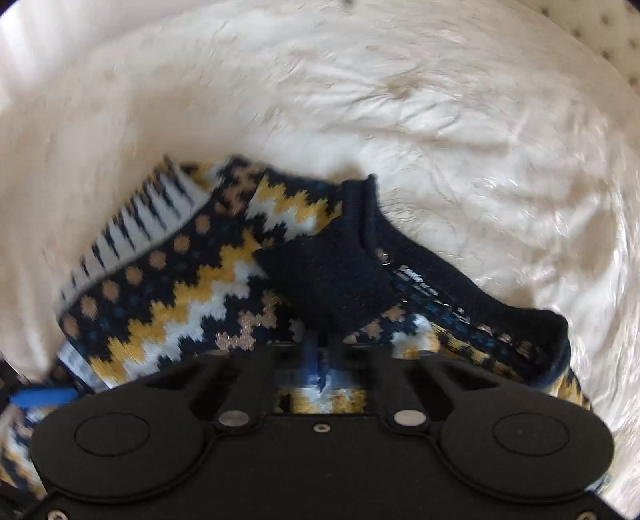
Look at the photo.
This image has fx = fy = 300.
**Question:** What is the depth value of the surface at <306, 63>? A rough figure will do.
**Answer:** ~29 centimeters.

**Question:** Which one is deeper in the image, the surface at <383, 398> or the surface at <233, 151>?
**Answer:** The surface at <233, 151>.

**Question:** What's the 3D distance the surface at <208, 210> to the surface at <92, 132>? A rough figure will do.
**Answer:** ~20 centimeters.

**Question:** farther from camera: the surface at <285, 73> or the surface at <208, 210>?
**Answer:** The surface at <285, 73>.

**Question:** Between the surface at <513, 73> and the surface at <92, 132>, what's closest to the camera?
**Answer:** The surface at <92, 132>.

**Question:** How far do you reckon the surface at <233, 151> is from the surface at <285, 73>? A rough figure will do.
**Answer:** ~14 centimeters.

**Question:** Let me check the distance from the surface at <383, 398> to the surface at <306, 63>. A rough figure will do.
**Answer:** ~35 centimeters.

